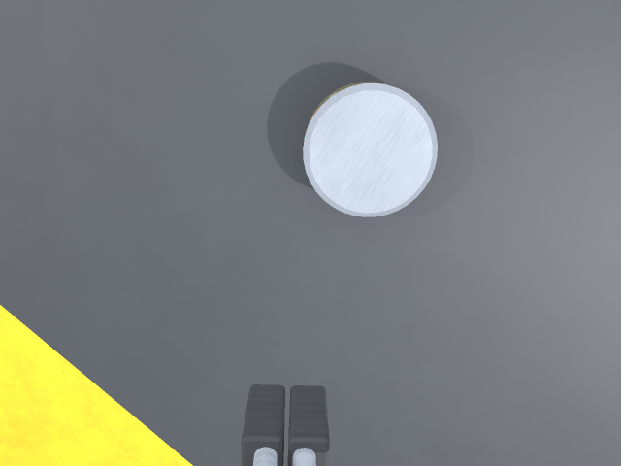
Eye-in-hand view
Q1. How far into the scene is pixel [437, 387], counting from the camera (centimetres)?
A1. About 44 centimetres.

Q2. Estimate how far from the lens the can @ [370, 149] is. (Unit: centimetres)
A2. Looks like 35 centimetres.

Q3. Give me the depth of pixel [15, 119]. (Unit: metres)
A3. 0.38 metres.

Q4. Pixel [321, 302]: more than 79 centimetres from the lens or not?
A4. no

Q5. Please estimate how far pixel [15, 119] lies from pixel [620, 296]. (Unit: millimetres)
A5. It's about 451 millimetres.

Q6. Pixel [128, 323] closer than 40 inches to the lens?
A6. yes

